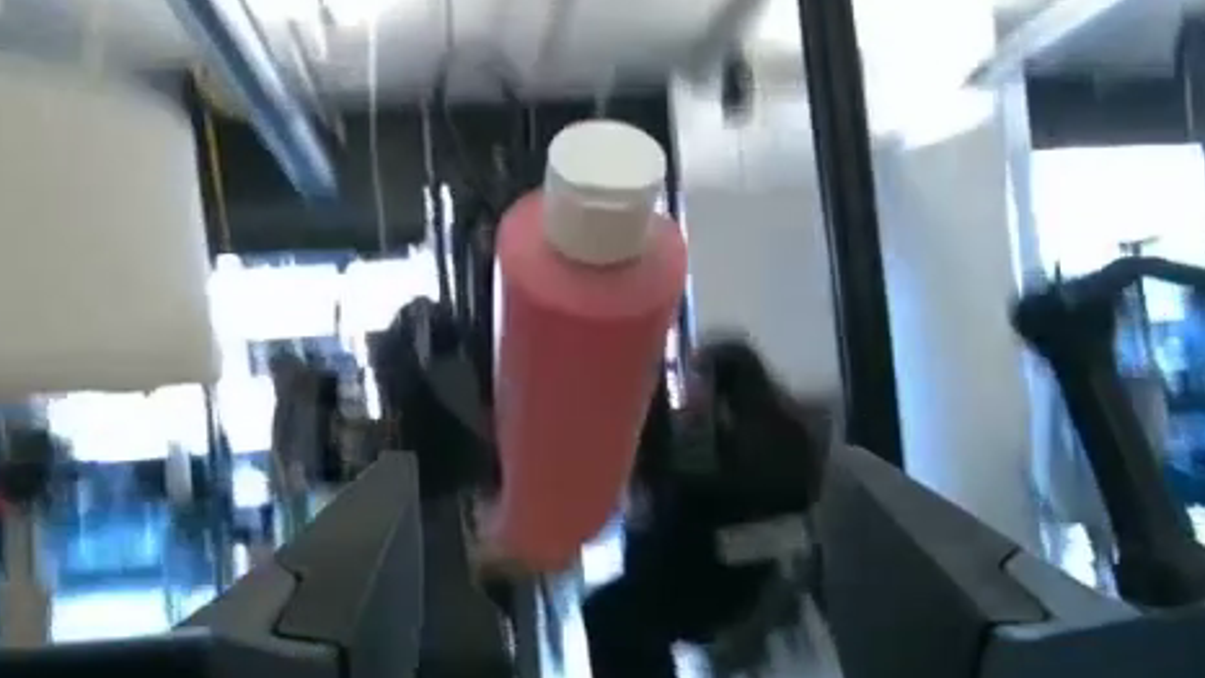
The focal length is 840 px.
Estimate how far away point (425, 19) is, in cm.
375.7
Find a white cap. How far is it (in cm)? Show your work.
Pixel: (606, 169)
Edge pixels: (594, 262), (612, 123)
Span in pixels = sqrt((612 - 594)^2 + (262 - 123)^2) = 140 px
Actual span: about 3.2 cm
Depth = focal length * actual span / span in pixels = 840 * 3.2 / 140 = 19.2 cm
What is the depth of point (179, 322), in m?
0.534
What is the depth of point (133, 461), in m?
3.884
